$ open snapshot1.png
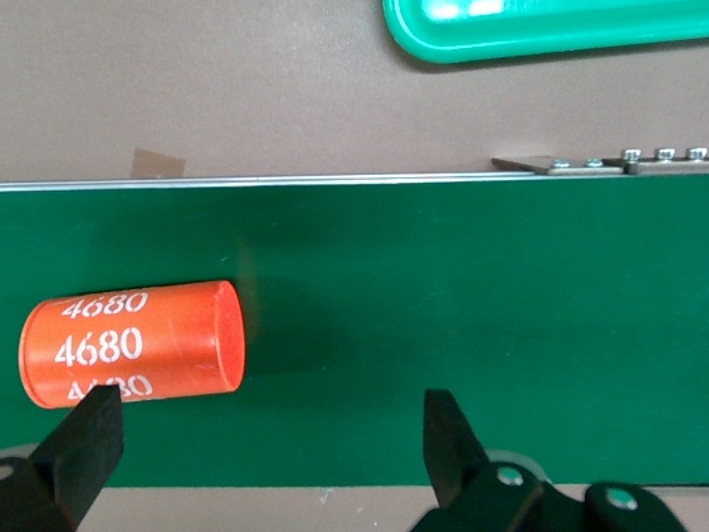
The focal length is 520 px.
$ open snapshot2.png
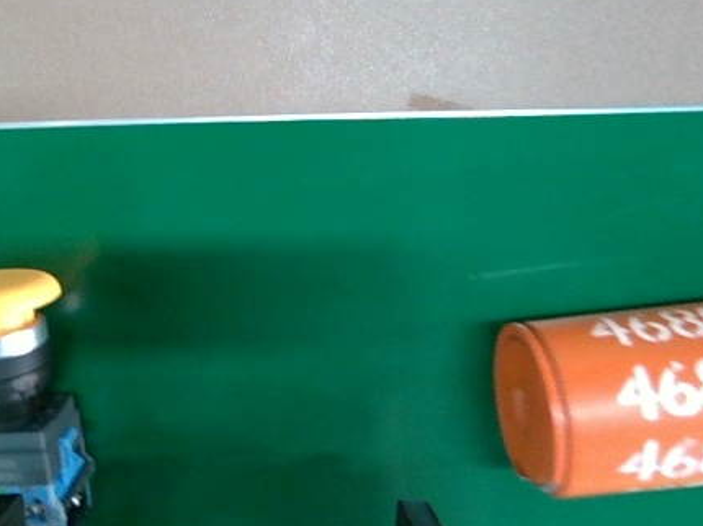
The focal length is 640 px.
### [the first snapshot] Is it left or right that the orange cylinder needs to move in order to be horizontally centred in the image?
Right

